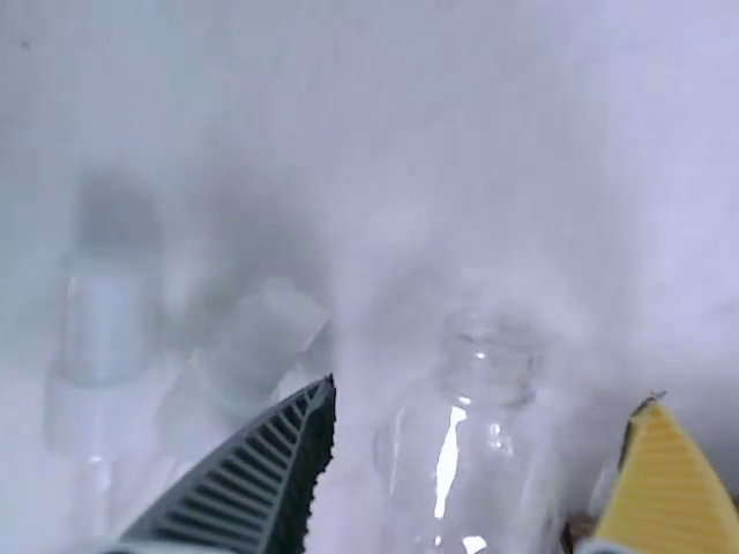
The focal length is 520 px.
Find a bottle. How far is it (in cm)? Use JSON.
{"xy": [468, 458], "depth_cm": 13.2}
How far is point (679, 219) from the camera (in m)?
0.101
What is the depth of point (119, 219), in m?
0.108
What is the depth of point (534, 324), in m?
0.113
